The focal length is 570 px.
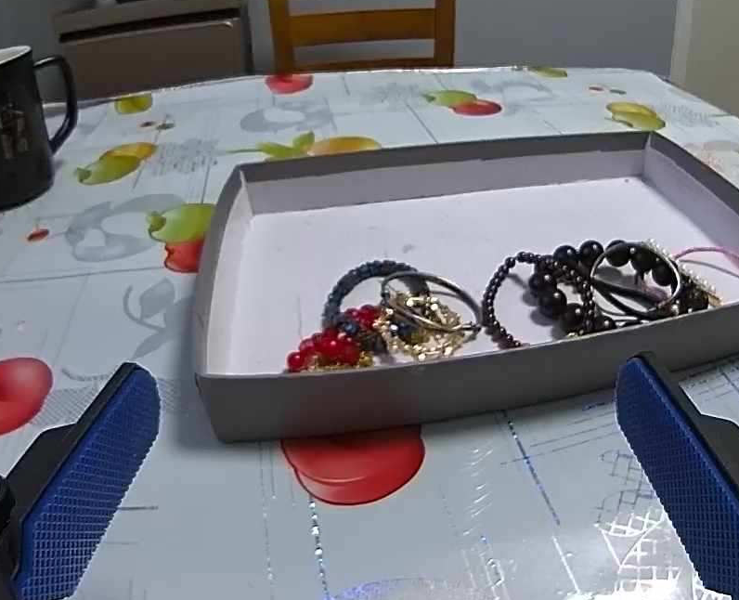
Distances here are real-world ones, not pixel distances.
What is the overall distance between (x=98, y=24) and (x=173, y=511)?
1.091 m

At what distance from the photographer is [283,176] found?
13.69 inches

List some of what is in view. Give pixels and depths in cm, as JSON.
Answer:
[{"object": "shallow grey tray", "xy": [487, 398], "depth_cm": 21.4}, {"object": "black mug", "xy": [5, 132], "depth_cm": 35.3}]

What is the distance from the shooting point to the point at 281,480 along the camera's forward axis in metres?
0.202

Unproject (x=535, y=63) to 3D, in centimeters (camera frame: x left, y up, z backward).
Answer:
(-46.7, 65.2, -145.7)

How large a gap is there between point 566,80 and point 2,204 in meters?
0.601

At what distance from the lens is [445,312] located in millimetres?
265

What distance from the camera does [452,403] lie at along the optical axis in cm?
21.3

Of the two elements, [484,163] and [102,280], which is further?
[484,163]

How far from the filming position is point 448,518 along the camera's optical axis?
0.186 meters

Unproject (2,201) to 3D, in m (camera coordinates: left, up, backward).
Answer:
(0.289, 0.066, -0.378)

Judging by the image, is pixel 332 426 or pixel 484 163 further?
pixel 484 163

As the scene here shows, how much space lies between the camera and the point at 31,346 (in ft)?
0.850

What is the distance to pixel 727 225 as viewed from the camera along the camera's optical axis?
0.966 feet

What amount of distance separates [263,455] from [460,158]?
23.1 cm

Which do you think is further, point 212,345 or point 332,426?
point 212,345

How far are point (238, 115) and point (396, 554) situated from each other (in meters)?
0.461

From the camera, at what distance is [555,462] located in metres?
0.201
